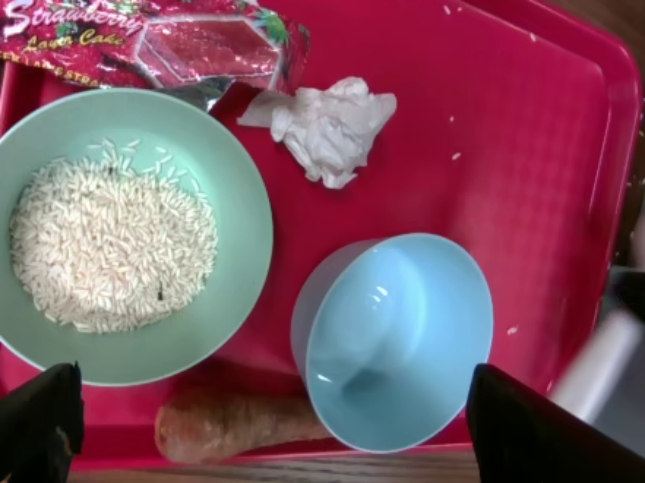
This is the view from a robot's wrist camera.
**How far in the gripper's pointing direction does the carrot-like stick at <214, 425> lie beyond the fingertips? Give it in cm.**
9 cm

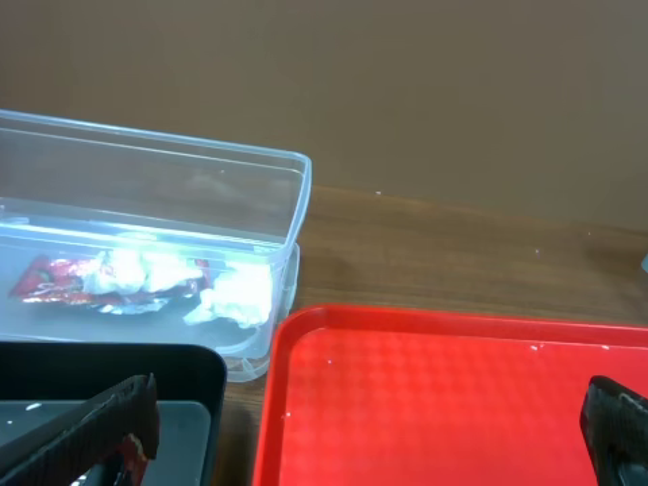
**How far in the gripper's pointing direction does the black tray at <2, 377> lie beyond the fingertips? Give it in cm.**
12 cm

